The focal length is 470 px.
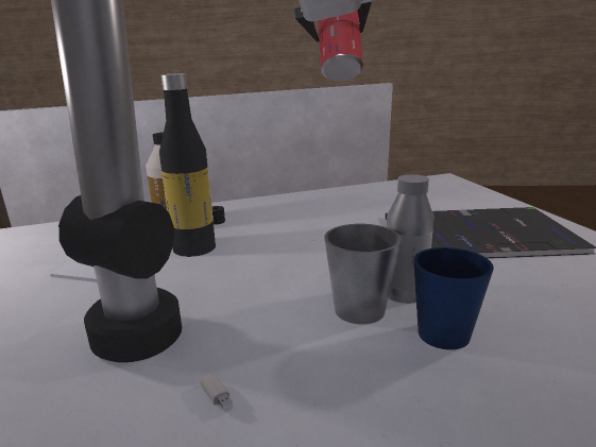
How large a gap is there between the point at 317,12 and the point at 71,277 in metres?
0.49

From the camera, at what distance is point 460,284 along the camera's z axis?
39.3 cm

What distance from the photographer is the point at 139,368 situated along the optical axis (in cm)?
40.6

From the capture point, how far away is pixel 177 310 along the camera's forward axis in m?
0.44

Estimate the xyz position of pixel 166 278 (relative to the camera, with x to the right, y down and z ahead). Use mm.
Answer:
(-162, 68, 568)

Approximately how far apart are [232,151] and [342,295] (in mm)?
717

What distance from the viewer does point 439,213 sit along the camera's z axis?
0.73 meters

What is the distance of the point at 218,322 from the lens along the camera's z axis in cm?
47.5

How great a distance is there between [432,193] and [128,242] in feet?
2.02

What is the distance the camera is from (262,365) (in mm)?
409

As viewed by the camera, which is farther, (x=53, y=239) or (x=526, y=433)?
(x=53, y=239)

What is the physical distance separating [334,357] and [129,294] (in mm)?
192

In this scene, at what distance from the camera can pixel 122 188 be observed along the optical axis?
0.38 metres

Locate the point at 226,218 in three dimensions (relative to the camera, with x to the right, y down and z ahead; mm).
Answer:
(-117, -8, 764)

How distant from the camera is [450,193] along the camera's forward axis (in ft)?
2.80

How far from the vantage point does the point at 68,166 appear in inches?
39.47

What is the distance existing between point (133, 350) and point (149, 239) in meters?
0.10

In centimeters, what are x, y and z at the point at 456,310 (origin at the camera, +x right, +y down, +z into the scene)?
(13.5, 7.5, 40.6)

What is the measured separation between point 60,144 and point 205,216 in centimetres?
55.3
